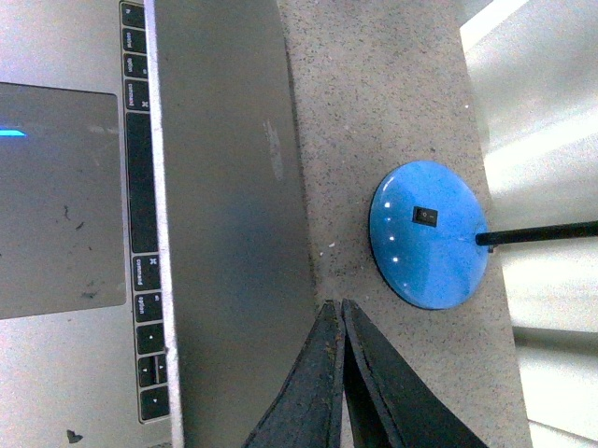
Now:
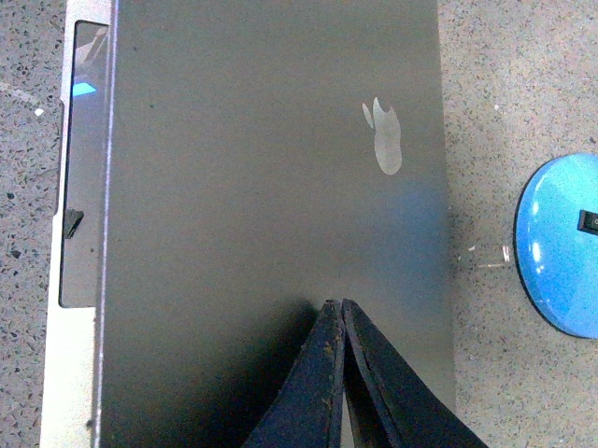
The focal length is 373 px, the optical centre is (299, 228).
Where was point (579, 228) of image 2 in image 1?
[414, 220]
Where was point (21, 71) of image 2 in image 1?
out of view
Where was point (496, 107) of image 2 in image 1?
[346, 127]
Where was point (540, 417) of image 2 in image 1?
hidden
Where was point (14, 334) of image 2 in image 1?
out of view
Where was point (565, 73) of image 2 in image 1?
[405, 96]
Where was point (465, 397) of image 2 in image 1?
hidden
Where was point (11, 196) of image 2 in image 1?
out of view
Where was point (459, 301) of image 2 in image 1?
[323, 289]
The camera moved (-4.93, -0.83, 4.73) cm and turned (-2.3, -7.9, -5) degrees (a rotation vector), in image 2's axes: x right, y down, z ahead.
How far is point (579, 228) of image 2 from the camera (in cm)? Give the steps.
In image 1: (414, 220)
Lens distortion: small
With the camera's turn undone = (414, 220) rotated by (2.3, 7.9, 5) degrees = (474, 217)
Shift in x = 474 - 579 = -105 px
Pixels from centre = 474 - 299 = 175 px
Depth = (focal length * move right - pixels from centre * move ahead) / shift = (373 * (-4.93) - 175 * 4.73) / (-105) = (-1838.89 - 827.75) / (-105) = -2666.64 / (-105) = 25.4 cm
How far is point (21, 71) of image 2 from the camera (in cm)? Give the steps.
In image 1: out of view, so can't triangulate
Estimated depth ~ 17.0 cm
